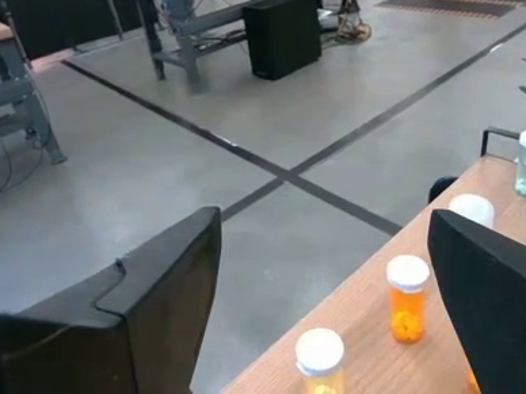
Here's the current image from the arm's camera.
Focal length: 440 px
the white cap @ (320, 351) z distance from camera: 0.238 metres.
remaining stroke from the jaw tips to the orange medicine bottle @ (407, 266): 0.146 metres.
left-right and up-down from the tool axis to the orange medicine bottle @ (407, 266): 0.063 metres to the right, then 0.110 metres down.
